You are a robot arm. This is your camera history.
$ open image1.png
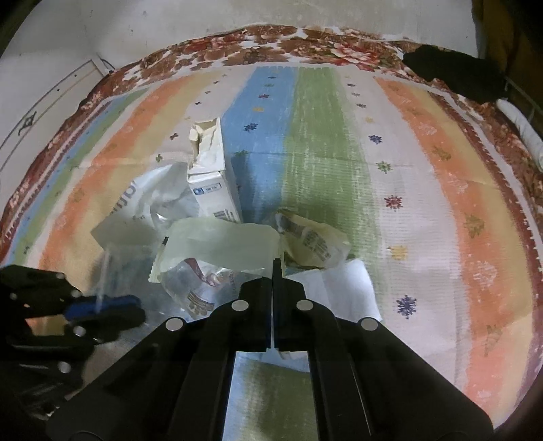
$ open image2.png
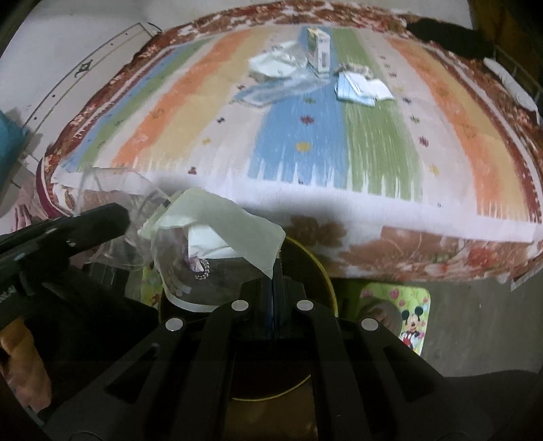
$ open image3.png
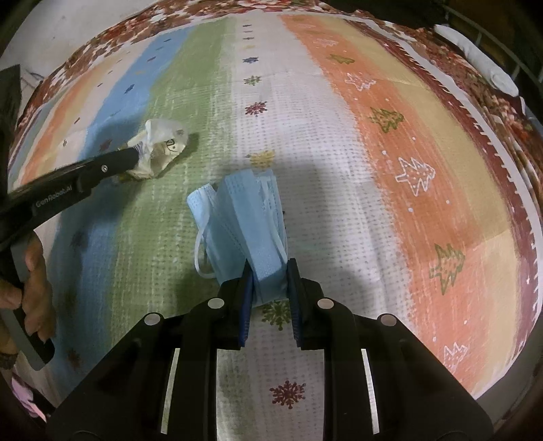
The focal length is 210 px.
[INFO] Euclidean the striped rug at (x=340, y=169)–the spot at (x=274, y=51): 23 centimeters
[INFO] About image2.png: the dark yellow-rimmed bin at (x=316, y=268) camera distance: 25 centimeters
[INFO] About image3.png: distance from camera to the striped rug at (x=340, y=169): 15 centimeters
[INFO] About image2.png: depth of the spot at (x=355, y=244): 27 centimeters
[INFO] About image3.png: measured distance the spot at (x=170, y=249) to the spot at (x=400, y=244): 16 centimeters
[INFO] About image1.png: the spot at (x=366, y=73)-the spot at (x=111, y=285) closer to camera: The spot at (x=111, y=285)
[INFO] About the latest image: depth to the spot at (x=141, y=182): 16 centimeters
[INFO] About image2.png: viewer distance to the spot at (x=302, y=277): 26 centimeters
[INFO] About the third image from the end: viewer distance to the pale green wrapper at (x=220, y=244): 11 centimeters
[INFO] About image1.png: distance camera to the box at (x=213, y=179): 12 centimeters
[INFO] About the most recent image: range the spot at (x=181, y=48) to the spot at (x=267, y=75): 24 centimeters
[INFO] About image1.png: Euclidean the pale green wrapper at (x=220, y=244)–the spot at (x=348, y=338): 8 centimeters
